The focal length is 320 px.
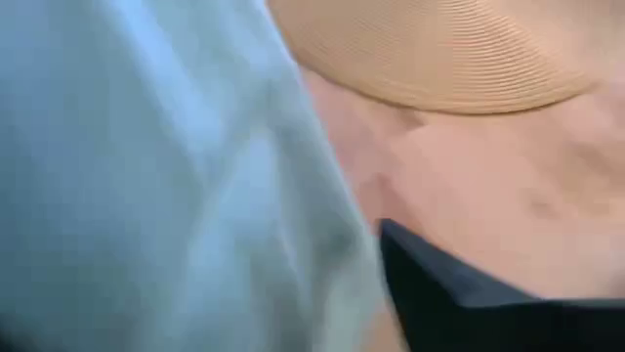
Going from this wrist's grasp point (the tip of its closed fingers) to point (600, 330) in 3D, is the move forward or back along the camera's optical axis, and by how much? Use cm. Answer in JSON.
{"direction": "back", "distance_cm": 7.4}

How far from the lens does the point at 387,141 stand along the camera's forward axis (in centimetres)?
23.5

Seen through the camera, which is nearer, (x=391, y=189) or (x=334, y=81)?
(x=391, y=189)

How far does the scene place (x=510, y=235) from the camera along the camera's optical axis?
0.658ft

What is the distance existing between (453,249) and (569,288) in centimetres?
6.8

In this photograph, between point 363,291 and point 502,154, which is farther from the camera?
point 502,154

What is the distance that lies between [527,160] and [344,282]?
16.6 cm

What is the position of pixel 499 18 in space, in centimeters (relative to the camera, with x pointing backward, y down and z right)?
(-30.3, -15.4, 18.0)

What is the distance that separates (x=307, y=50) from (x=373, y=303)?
21.6 centimetres

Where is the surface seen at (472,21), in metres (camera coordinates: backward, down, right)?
(-0.300, -0.150, 0.152)

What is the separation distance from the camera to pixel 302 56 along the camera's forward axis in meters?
0.277

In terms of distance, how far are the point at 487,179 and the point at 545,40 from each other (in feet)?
0.558

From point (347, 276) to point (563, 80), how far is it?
25.4cm

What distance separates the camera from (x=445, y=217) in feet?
0.677

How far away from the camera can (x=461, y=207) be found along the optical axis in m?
0.210

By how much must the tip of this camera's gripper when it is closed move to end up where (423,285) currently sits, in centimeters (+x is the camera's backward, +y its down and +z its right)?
(3.9, 0.5, 1.4)

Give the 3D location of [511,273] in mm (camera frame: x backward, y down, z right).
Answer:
(-189, 58, 119)

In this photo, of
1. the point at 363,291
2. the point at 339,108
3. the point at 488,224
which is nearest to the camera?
the point at 363,291

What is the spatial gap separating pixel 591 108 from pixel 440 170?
0.474 feet

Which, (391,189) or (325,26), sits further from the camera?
(325,26)

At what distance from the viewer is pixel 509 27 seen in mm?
296

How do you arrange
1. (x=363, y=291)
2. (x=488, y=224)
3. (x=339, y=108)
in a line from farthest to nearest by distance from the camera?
(x=339, y=108), (x=488, y=224), (x=363, y=291)

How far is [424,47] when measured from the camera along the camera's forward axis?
28.2 cm

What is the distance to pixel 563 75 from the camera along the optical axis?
26.7 cm

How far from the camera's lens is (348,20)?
0.300 metres

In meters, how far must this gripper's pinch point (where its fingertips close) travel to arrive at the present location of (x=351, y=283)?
0.069

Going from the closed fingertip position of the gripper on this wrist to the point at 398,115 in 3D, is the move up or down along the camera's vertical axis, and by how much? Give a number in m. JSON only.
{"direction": "up", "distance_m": 0.067}
